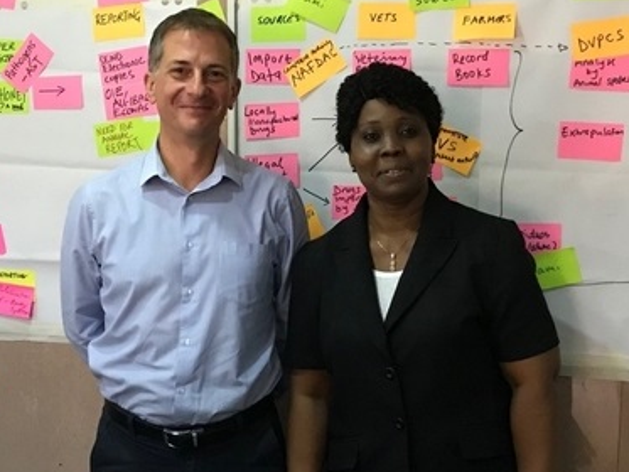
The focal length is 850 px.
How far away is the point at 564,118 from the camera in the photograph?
1.62 metres

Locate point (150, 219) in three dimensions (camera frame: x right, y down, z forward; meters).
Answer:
(-0.29, -0.03, 1.52)

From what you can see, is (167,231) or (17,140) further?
(17,140)

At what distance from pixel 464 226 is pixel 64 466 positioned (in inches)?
43.2

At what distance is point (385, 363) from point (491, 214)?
391mm

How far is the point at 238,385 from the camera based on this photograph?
59.4 inches

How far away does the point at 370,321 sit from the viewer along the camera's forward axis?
4.56 feet

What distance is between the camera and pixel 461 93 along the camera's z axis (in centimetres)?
165

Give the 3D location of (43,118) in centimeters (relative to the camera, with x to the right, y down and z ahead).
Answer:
(-59, -26, 184)

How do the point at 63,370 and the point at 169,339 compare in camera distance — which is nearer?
the point at 169,339

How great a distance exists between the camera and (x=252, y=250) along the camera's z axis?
60.1 inches

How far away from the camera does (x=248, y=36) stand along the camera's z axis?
1.72 metres

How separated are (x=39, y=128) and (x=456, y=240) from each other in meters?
0.97

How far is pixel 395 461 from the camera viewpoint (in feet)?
4.59

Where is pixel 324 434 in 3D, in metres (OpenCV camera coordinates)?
(0.02, 0.35, 1.51)

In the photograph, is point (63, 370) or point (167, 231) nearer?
point (167, 231)

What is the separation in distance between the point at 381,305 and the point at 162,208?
17.0 inches

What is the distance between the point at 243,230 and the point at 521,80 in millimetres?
601

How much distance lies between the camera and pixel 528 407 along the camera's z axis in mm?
1404

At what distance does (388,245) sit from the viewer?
4.79 feet

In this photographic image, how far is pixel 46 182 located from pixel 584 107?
113cm
